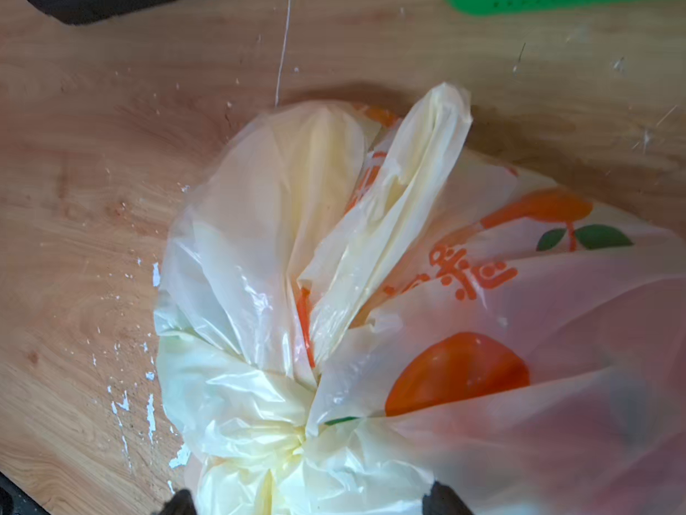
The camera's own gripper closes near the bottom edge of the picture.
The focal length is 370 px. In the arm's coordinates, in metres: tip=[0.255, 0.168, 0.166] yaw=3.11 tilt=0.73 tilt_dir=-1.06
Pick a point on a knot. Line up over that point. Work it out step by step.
Knot: at (300, 433)
Where the gripper would land: (369, 453)
Gap right in the image ≈ -0.031 m
Gap up in the image ≈ 0.003 m
Image right, in the arm's axes = (cos(yaw), sin(yaw)) = (cos(3.11), sin(3.11)) = (-1.000, 0.032)
Image up, in the arm's axes = (-sin(yaw), cos(yaw)) = (-0.032, -1.000)
Move = gap right · image right + gap up · image up = -0.031 · (-1.000, 0.032) + 0.003 · (-0.032, -1.000) = (0.031, -0.004) m
Target = tip + move = (0.255, 0.168) + (0.031, -0.004) = (0.286, 0.164) m
Length of the move = √(0.031² + (-0.004)²) = 0.031 m
Lined up before the move (within 0.02 m)? 0.031 ≥ 0.02, so no
